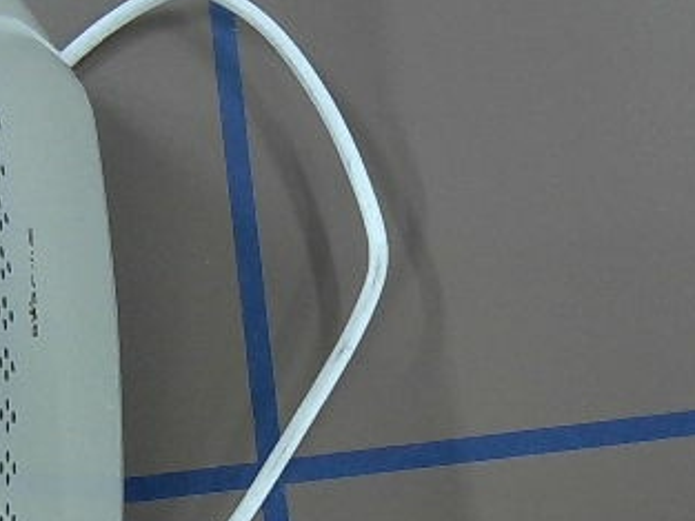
> What's the depth to the spot at pixel (x=187, y=386), in m?
0.407 m
> For this image, determine the depth of the spot at pixel (x=498, y=446). Use m.
0.399 m
> camera to the spot at pixel (x=485, y=167) distance pls
Use m.
0.423 m
